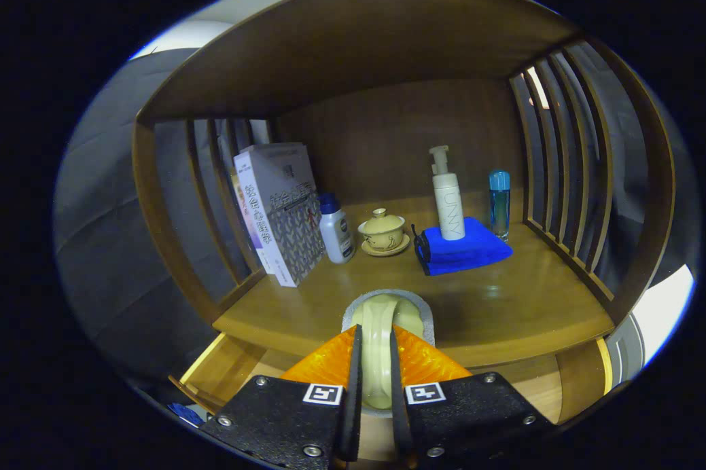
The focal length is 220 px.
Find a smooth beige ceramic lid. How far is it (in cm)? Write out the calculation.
Pixel: (384, 223)
Edge pixels: (366, 221), (401, 219)
Span in pixels = sqrt((401 - 366)^2 + (221 - 219)^2) = 35 px
Physical span ≈ 6.1 cm
Depth = focal length * physical span / span in pixels = 220 * 6.1 / 35 = 38.3 cm
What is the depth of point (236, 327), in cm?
24.6
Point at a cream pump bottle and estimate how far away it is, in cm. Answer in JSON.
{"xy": [447, 195], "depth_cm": 34.8}
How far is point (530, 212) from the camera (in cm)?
37.0
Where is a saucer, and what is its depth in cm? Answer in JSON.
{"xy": [399, 248], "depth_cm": 37.6}
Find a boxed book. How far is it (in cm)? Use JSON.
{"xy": [272, 165], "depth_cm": 29.8}
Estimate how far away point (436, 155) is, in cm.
35.4
